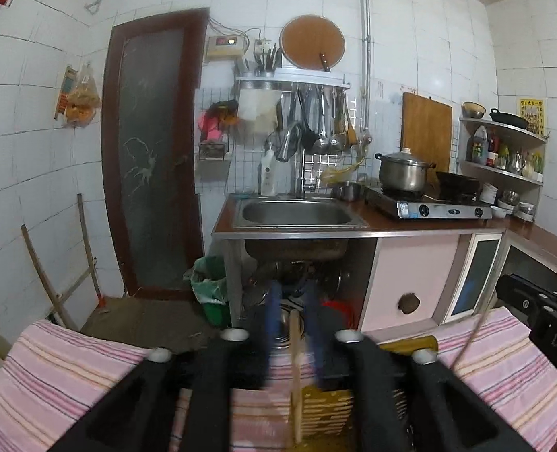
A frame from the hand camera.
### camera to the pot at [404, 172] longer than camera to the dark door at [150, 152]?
no

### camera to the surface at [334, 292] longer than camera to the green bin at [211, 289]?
yes

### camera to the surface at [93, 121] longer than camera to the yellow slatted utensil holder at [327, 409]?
yes

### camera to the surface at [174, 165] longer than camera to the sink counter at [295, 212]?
yes

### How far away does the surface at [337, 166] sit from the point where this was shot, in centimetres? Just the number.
134

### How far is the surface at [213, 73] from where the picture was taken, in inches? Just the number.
45

